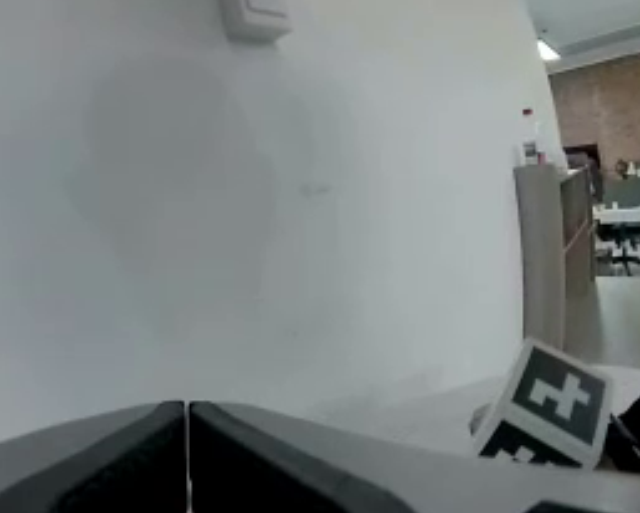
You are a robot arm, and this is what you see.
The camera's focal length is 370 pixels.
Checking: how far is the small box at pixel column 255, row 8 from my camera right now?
Approximately 407 millimeters.
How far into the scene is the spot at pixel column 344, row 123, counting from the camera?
Approximately 593 millimeters.
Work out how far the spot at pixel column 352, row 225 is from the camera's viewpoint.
Approximately 607 millimeters.
